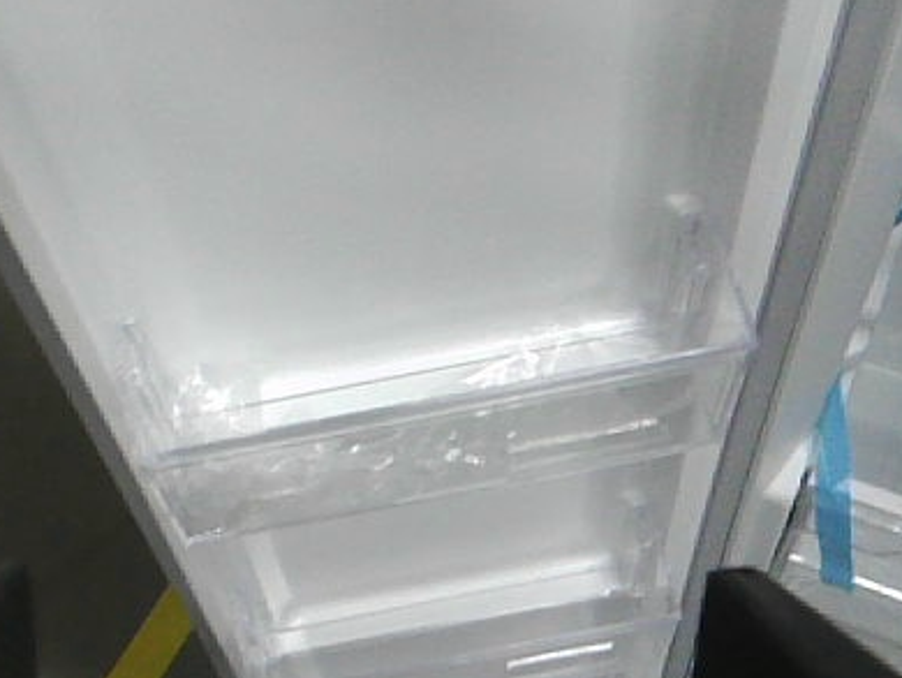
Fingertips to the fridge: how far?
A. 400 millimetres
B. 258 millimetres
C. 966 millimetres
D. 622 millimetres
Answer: A.
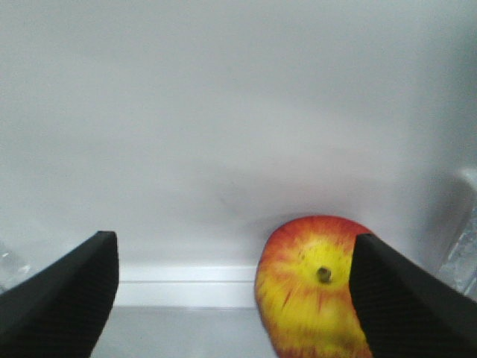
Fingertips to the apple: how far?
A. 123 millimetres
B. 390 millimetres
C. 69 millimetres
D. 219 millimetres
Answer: C.
